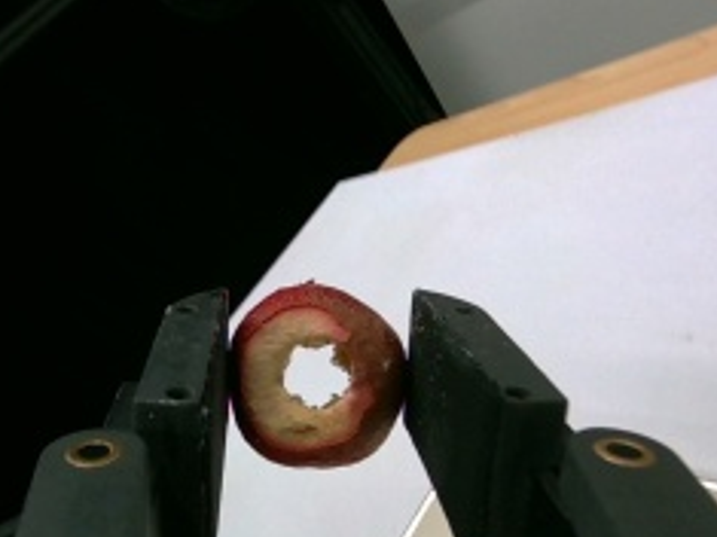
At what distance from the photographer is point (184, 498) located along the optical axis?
6.9 centimetres

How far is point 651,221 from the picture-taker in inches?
12.43

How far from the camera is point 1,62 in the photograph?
1154mm

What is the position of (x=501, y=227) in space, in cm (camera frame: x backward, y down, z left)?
(-39.5, -2.3, -8.0)

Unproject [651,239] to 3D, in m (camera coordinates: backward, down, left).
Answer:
(-0.307, -0.012, -0.125)

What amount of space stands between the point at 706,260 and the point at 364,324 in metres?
0.23

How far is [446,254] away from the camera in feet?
1.35

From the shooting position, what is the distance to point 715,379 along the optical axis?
234mm

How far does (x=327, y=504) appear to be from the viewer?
0.30 metres

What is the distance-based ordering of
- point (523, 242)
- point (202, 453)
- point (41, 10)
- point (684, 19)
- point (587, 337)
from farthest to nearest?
point (684, 19) → point (41, 10) → point (523, 242) → point (587, 337) → point (202, 453)

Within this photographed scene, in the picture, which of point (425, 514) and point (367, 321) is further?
point (425, 514)

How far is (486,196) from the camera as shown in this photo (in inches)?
17.17

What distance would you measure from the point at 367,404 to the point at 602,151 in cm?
34.2

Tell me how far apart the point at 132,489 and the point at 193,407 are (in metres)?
0.01

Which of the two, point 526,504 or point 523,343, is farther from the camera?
point 523,343

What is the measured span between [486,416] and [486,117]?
0.52 metres

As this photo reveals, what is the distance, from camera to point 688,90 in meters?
0.38

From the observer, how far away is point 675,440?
225 mm

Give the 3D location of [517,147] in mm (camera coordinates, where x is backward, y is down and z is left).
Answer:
(-461, -79, -102)

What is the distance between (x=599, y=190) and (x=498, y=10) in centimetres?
150.6

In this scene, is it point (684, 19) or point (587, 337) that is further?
point (684, 19)

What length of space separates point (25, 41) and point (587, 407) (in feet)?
4.12

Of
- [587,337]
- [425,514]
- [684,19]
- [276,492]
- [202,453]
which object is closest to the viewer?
[202,453]
